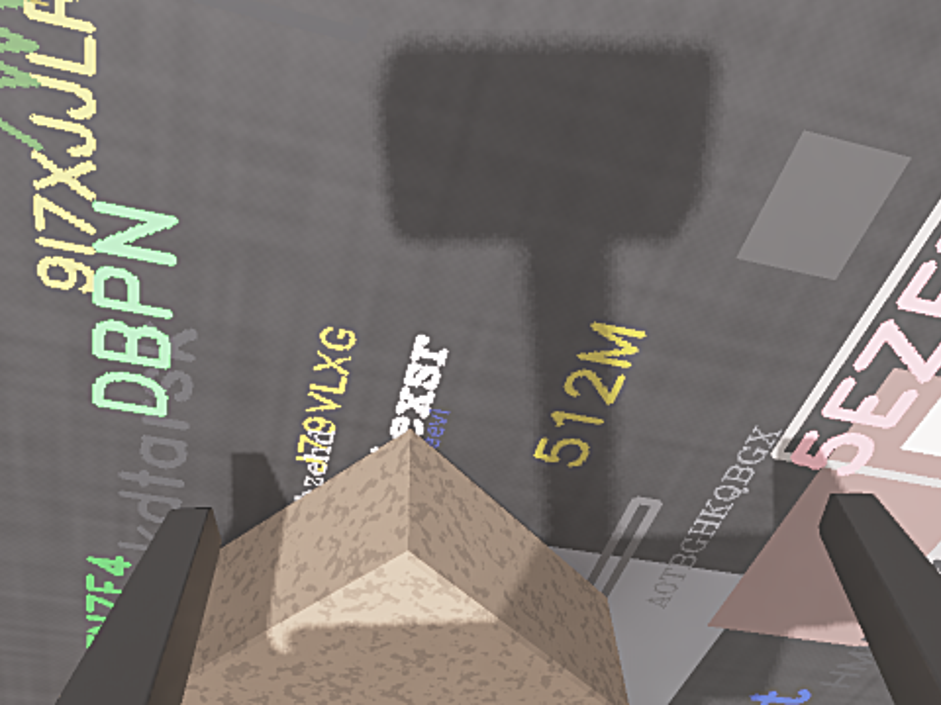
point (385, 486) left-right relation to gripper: left
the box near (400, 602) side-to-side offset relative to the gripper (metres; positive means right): -0.020
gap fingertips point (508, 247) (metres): 0.044
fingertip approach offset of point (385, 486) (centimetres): 1.3
